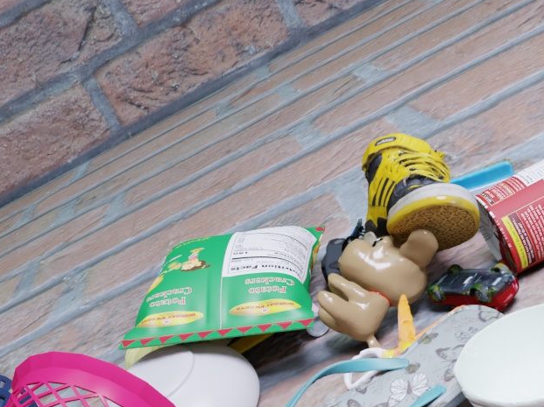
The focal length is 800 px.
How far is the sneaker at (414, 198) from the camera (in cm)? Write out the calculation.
Edge pixels: (366, 214), (480, 214)
Physical size across the line of sight ≈ 11.4 cm
Size in the image = 480 − 366 = 114 px
Distance from the camera = focal length × physical size ÷ size in the image = 800 × 11.4 ÷ 114 = 80.0 cm
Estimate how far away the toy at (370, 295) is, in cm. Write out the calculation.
Edge pixels: (423, 229), (357, 340)
Physical size across the line of sight ≈ 12.5 cm
Size in the image = √((423 − 357)² + (340 − 229)²) = 129 px
Distance from the camera = focal length × physical size ÷ size in the image = 800 × 12.5 ÷ 129 = 77.5 cm
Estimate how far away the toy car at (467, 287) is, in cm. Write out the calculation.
Edge pixels: (428, 286), (517, 292)
Physical size across the line of sight ≈ 8.3 cm
Size in the image = √((517 − 428)² + (292 − 286)²) = 89 px
Distance from the camera = focal length × physical size ÷ size in the image = 800 × 8.3 ÷ 89 = 74.6 cm
